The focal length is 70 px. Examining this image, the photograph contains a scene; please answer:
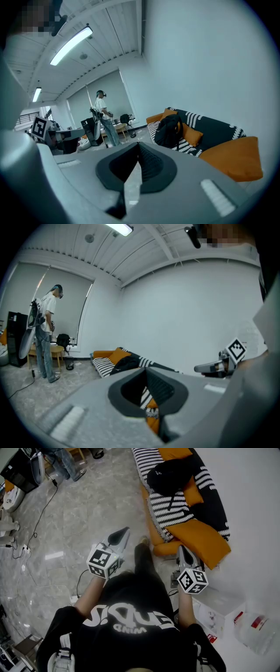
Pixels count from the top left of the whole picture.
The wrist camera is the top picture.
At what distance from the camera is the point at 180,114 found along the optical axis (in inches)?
42.93

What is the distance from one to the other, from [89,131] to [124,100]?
5.769 ft

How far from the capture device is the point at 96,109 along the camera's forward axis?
1512mm

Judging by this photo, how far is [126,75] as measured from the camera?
2.269 metres

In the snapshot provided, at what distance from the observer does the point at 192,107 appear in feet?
2.626

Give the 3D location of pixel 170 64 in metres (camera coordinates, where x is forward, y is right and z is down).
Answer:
(0.960, 0.541, -0.820)

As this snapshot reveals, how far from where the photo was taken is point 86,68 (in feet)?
6.194

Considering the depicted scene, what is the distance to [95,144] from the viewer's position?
2.031 m

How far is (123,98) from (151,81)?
4.115 feet

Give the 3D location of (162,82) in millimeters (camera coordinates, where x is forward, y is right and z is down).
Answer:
(1566, 586, -723)

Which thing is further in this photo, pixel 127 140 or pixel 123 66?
pixel 123 66

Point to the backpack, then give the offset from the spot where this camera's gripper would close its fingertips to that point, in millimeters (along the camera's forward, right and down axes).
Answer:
(168,130), offset (643, 360, 178)

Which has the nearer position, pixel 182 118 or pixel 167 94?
pixel 182 118

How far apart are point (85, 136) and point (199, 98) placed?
3.801 metres

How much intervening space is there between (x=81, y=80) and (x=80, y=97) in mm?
835

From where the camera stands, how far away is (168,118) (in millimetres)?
856

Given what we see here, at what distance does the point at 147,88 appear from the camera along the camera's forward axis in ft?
7.503
